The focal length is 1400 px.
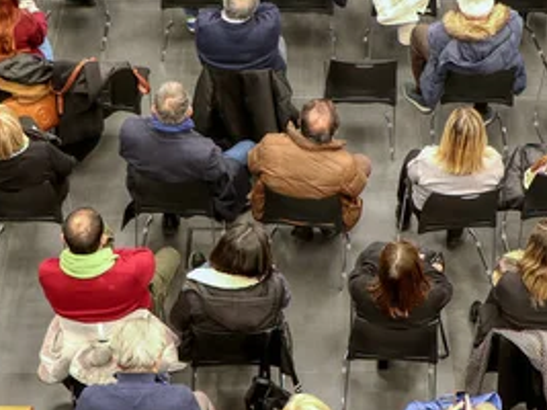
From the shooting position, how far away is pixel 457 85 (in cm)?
843

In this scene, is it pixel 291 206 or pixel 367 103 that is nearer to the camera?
pixel 291 206

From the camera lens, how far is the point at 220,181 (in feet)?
25.2

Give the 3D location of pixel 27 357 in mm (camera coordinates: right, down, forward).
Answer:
(-1334, 828, 7629)

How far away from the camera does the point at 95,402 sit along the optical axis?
5.95 m

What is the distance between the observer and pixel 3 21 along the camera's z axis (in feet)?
27.3

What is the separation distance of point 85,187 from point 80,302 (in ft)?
6.49

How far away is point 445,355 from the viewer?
23.7ft

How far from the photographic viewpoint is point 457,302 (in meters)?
7.96

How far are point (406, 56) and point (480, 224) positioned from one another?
8.26 ft

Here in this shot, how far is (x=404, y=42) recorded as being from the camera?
384 inches

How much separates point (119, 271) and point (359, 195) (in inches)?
77.7

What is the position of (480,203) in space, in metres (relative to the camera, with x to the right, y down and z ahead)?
(1.11, -0.01, 7.49)

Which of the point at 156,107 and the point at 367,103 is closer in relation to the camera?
the point at 156,107

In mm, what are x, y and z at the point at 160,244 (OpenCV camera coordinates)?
(-670, 237, 8329)

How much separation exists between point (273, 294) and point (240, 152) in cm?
160

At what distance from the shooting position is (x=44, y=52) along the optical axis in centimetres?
872

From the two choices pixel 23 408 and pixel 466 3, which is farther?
pixel 466 3

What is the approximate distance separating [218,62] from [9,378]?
2334mm

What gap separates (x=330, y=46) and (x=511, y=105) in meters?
1.65

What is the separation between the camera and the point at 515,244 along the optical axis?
8.38 m
